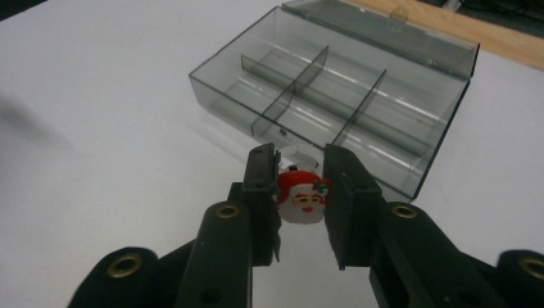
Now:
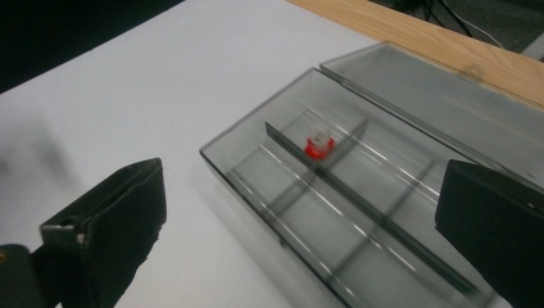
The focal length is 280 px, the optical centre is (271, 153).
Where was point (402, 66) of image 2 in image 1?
[345, 11]
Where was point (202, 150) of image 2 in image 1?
[191, 74]
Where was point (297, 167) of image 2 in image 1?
[275, 91]
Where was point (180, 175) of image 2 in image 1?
[164, 112]
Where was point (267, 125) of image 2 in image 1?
[243, 57]
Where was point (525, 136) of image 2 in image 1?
[442, 54]
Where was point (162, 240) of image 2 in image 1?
[160, 166]
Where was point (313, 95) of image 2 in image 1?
[278, 33]
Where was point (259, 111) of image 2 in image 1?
[237, 40]
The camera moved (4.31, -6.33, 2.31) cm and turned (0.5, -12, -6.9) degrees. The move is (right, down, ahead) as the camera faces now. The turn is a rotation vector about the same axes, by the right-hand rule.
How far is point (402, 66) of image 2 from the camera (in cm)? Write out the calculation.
Match in image 1: (345, 11)
Lens distortion: small
Without the rotation = (345, 11) rotated by (-0.5, 12, 6.9) degrees = (430, 16)
Shift in y = 16 − 66 = -50 px
Pixels from centre = 16 − 153 = -137 px
Depth = (focal length × move down − pixels from centre × move ahead) / shift = (280 × (-6.33) − (-137) × 2.31) / (-50) = (-1772.4 − (-316.47)) / (-50) = -1455.93 / (-50) = 29.1 cm
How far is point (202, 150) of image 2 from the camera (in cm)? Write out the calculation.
Match in image 1: (191, 74)
Lens distortion: small
Without the rotation = (191, 74) rotated by (-0.5, 12, 6.9) degrees = (261, 74)
Shift in y = 74 − 150 = -76 px
Pixels from centre = 74 − 153 = -79 px
Depth = (focal length × move down − pixels from centre × move ahead) / shift = (280 × (-6.33) − (-79) × 2.31) / (-76) = (-1772.4 − (-182.49)) / (-76) = -1589.91 / (-76) = 20.9 cm
